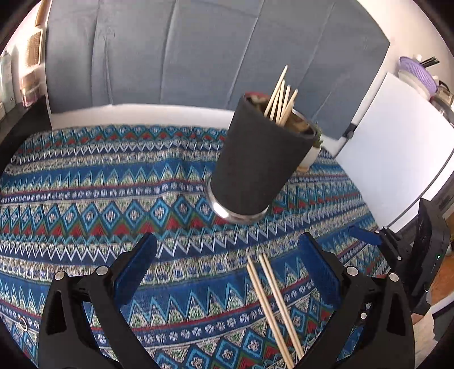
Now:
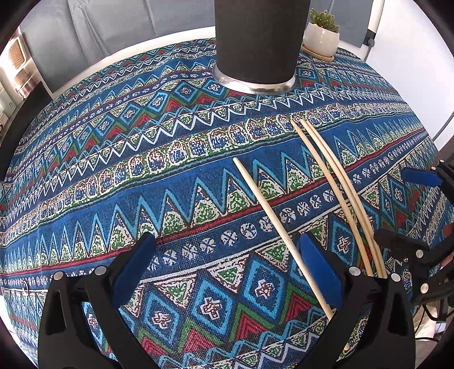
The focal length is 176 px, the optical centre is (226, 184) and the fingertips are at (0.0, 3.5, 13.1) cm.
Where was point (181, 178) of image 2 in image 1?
[180, 289]
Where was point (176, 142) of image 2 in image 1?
[177, 262]
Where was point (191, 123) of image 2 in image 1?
[187, 246]
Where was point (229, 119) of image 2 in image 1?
[213, 249]
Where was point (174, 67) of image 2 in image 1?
[174, 172]
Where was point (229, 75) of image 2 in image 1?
[218, 201]
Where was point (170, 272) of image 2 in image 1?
[173, 343]
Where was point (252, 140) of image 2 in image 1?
[228, 268]
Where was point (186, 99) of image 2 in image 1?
[183, 220]
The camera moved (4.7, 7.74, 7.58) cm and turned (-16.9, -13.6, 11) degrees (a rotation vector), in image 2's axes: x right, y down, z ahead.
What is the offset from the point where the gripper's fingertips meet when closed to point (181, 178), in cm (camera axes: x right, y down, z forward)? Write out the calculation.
Match in image 1: (180, 289)
Lens distortion: large, but it has little effect on this depth
Corrected for the turn = (180, 289) rotated by (16.9, 13.6, -11) degrees = (239, 228)
Parallax in x = 239 - 181 = 58 px
Pixels from centre = 239 - 226 = 13 px
Depth = (focal length * move right - pixels from centre * move ahead) / parallax = (176 * 4.7 - 13 * 7.58) / 58 = (827.2 - 98.54) / 58 = 728.66 / 58 = 12.6 cm
Right of the camera = (x - centre x) * depth / focal length = (181 - 226) * 12.6 / 176 = -3.2 cm
Down from the camera = (y - centre y) * depth / focal length = (178 - 184) * 12.6 / 176 = -0.4 cm
From the fingertips = (right, down, depth) - fingertips = (-3.2, -0.4, 12.6) - (0.0, 3.5, 13.1) = (-3.2, -3.9, -0.5) cm
Would the fingertips close on that exact spot? no
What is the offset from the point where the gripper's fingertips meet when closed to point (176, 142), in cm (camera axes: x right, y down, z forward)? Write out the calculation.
Match in image 1: (177, 262)
Lens distortion: too large to triangulate
Estimated depth ≈ 15.0 cm
Right of the camera ≈ -4.5 cm
Down from the camera ≈ -3.8 cm
From the fingertips = (right, down, depth) - fingertips = (-4.5, -3.8, 15.0) - (0.0, 3.5, 13.1) = (-4.5, -7.3, 1.9) cm
Would the fingertips close on that exact spot? no
